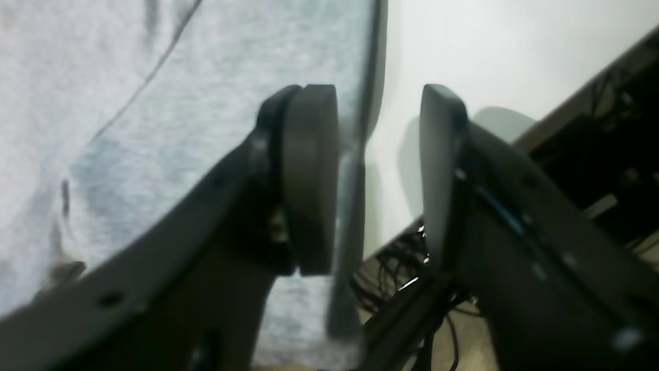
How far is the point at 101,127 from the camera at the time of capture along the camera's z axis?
9.10 inches

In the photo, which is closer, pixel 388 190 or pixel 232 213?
pixel 232 213

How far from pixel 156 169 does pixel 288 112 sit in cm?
13.0

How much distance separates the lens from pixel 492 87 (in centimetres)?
12.4

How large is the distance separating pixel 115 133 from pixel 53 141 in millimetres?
71

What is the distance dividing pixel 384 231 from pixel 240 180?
77mm

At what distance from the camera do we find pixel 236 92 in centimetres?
17.9

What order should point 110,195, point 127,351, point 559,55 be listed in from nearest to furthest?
point 127,351 → point 559,55 → point 110,195

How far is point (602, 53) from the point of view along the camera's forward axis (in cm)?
10.6

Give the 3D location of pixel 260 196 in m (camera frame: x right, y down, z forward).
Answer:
(-0.013, 0.002, 0.089)

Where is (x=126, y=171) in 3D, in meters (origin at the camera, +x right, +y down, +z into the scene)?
(-0.086, -0.007, 0.209)

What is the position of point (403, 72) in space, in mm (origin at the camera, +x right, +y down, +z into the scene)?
(24, -36, 139)

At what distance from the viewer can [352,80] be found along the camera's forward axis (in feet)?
0.48

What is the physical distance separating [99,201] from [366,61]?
0.453 ft

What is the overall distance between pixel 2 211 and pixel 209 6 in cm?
21.4

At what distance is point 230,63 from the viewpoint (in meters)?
0.18

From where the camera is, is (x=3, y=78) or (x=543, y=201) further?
(x=3, y=78)

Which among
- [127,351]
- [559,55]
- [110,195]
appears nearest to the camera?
[127,351]

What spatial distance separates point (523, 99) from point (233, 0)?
114 mm

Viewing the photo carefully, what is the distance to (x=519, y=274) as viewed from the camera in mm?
69

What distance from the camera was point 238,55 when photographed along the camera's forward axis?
17.5 centimetres

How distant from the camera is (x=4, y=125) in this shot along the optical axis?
29.0cm

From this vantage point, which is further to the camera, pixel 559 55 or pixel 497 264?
pixel 559 55
